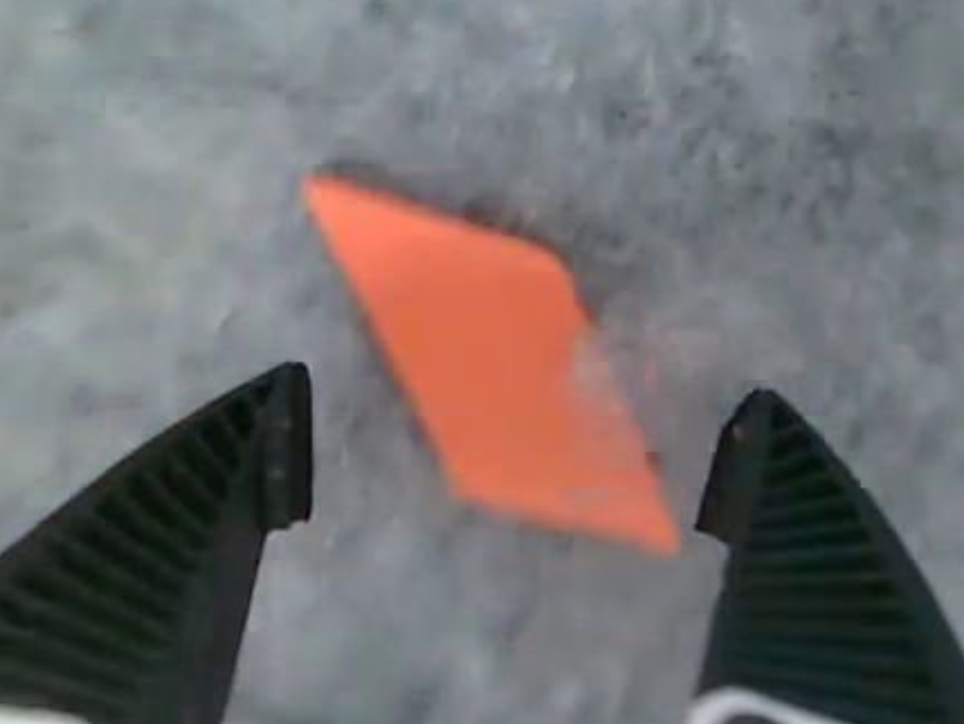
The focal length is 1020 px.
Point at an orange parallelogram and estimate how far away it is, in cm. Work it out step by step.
Pixel: (493, 360)
Edges: (411, 404), (587, 314)
Size in pixels = √((587 - 411)² + (404 - 314)²) = 198 px
Physical size ≈ 2.7 cm
Distance from the camera = focal length × physical size / size in pixels = 1020 × 2.7 / 198 = 13.9 cm
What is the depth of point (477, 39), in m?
0.14
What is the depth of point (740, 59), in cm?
14.1
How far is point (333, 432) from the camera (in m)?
0.15
